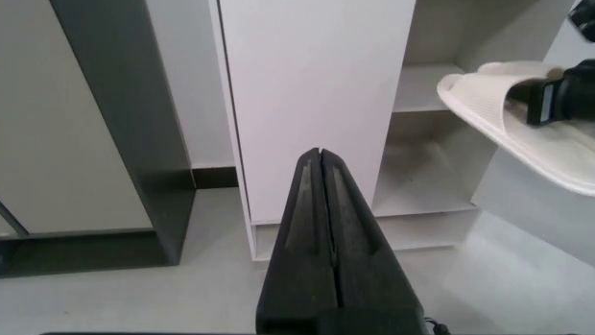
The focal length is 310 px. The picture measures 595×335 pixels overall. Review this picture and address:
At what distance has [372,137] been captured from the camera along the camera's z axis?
1.577ft

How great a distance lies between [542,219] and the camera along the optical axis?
20.43 inches

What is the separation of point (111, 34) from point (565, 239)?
76.2 centimetres

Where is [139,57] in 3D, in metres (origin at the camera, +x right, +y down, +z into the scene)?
(-0.265, -0.185, 0.526)

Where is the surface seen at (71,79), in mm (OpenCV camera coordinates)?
(-278, -109, 383)

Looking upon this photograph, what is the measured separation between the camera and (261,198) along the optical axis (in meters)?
0.541

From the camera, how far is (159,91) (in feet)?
2.012

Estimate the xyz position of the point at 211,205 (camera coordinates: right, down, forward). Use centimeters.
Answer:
(-21.2, 9.5, 77.2)

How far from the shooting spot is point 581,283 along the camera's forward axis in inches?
24.96

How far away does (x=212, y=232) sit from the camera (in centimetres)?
71.4

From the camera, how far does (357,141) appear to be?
484 mm

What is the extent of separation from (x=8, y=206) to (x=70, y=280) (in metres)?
0.201

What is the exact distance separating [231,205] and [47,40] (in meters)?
0.505

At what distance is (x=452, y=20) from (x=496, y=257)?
50.1 cm

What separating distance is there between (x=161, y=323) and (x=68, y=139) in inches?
13.90

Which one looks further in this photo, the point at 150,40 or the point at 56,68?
the point at 150,40

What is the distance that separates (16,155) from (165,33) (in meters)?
0.320

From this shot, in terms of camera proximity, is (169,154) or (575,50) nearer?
(575,50)

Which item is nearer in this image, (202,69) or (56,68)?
(56,68)

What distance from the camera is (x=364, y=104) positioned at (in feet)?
1.453

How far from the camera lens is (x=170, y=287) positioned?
61.0 centimetres
